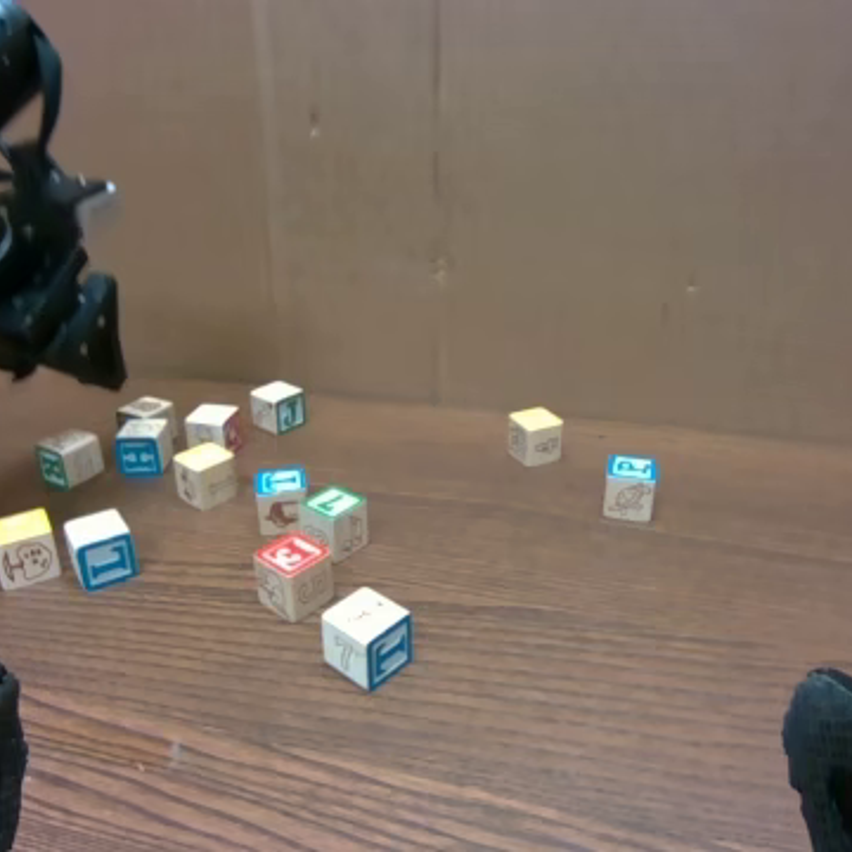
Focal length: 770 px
The cream cube at (20, 536) stays put; if you carried the blue-printed white cube at (368, 625) there, would you move it right or left across the image?
left
In the frame, are the jaws right or left of the pale cube at (294, 566)?
right
